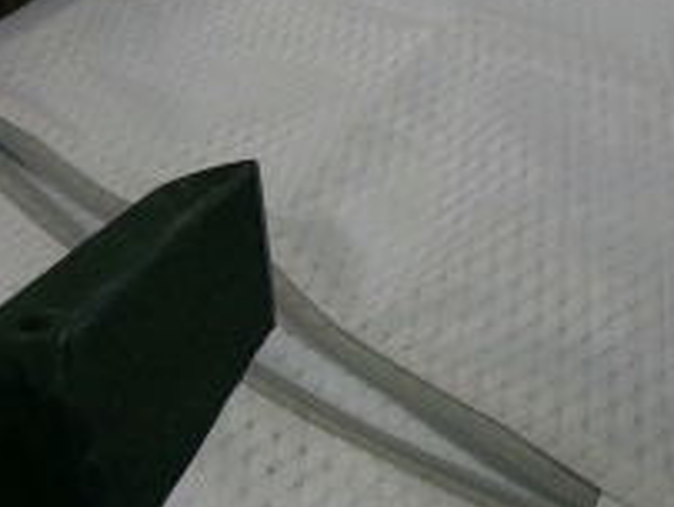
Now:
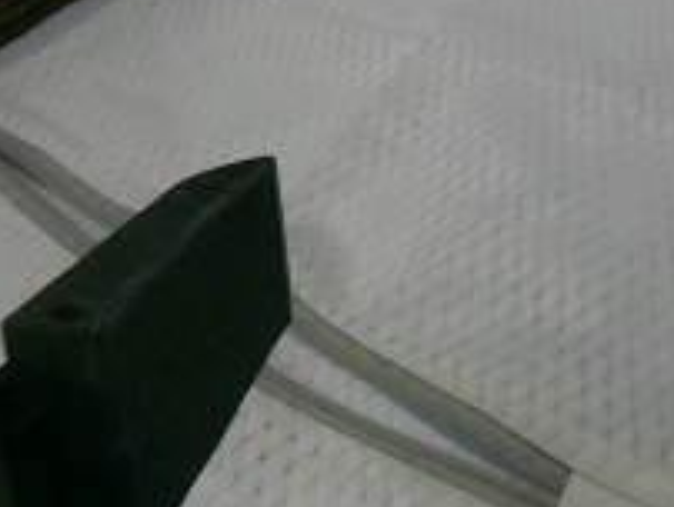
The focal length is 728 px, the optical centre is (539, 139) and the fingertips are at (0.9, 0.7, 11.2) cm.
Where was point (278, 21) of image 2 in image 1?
[284, 6]
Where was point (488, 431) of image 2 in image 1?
[512, 448]
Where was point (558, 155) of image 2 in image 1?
[580, 154]
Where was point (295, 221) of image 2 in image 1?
[303, 218]
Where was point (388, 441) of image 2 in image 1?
[404, 456]
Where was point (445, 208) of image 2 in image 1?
[462, 208]
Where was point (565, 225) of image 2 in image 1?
[589, 229]
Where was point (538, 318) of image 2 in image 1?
[563, 327]
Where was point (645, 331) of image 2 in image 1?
out of view
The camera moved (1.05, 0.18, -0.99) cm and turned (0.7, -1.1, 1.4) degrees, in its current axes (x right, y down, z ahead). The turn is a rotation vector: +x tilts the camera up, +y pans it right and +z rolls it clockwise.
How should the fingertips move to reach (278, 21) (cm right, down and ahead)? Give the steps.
Match in image 1: (284, 6)
Lens distortion: small
Without the rotation = (284, 6) rotated by (-0.7, 1.1, -1.4) degrees = (297, 22)
Disparity in x = 297 - 278 = 19 px
Pixels from centre = 297 - 539 = -242 px
Depth = (focal length × move right - pixels from centre × move ahead) / disparity = (728 × 1.05 - (-242) × (-0.99)) / 19 = (764.4 - 239.58) / 19 = 524.82 / 19 = 27.6 cm
Right of the camera = (x - centre x) × depth / focal length = (278 - 539) × 27.6 / 728 = -9.9 cm
Down from the camera = (y - centre y) × depth / focal length = (21 - 139) × 27.6 / 728 = -4.5 cm
Offset = (right, down, depth) - fingertips = (-9.9, -4.5, 27.6) - (0.9, 0.7, 11.2) = (-10.8, -5.2, 16.4) cm
Would closing now pinch that exact spot? no
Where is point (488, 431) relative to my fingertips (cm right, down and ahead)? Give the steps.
Match in image 1: (512, 448)
Lens distortion: small
Without the rotation = (512, 448) rotated by (-0.7, 1.1, -1.4) degrees = (534, 459)
Disparity in x = 534 - 488 = 46 px
Pixels from centre = 534 - 539 = -5 px
Depth = (focal length × move right - pixels from centre × move ahead) / disparity = (728 × 1.05 - (-5) × (-0.99)) / 46 = (764.4 - 4.95) / 46 = 759.45 / 46 = 16.5 cm
Right of the camera = (x - centre x) × depth / focal length = (488 - 539) × 16.5 / 728 = -1.2 cm
Down from the camera = (y - centre y) × depth / focal length = (431 - 139) × 16.5 / 728 = 6.6 cm
Offset = (right, down, depth) - fingertips = (-1.2, 6.6, 16.5) - (0.9, 0.7, 11.2) = (-2.1, 5.9, 5.3) cm
Would closing now pinch that exact spot? no
